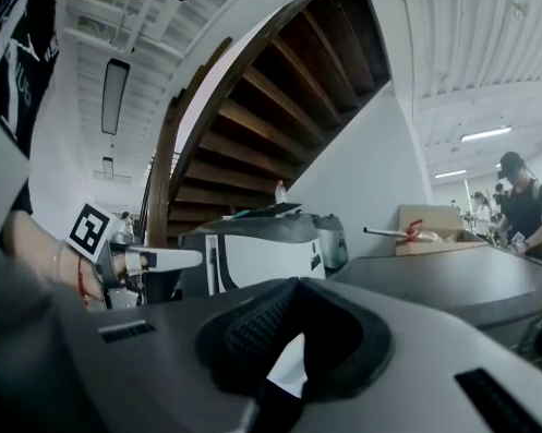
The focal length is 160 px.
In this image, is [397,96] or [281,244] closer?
[281,244]

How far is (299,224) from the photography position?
26.40 inches

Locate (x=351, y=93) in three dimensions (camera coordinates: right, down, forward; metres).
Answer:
(0.751, -1.205, 1.198)

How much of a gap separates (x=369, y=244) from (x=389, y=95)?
166.2 centimetres

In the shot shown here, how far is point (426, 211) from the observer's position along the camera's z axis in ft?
3.36

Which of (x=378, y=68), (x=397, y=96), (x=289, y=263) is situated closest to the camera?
(x=289, y=263)

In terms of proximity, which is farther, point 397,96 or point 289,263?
point 397,96

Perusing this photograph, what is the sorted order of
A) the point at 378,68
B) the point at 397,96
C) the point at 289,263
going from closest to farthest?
1. the point at 289,263
2. the point at 378,68
3. the point at 397,96

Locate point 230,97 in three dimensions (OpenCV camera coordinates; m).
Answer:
(-0.318, -0.824, 0.989)

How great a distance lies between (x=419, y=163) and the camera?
110.5 centimetres

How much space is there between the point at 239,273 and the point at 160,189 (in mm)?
1161

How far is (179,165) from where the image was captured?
1.20 m

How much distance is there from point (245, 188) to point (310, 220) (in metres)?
1.07

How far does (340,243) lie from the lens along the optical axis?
1314 mm

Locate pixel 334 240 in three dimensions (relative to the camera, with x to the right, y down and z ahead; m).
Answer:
(0.494, 0.199, 1.231)

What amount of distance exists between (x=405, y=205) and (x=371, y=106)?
3.749 ft

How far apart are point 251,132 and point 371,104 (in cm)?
136.5

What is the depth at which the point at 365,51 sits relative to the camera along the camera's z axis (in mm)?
888

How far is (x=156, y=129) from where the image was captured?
190.5 cm

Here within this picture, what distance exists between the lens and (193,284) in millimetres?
732

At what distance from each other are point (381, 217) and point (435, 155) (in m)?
3.28

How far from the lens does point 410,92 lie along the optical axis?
3.553 feet
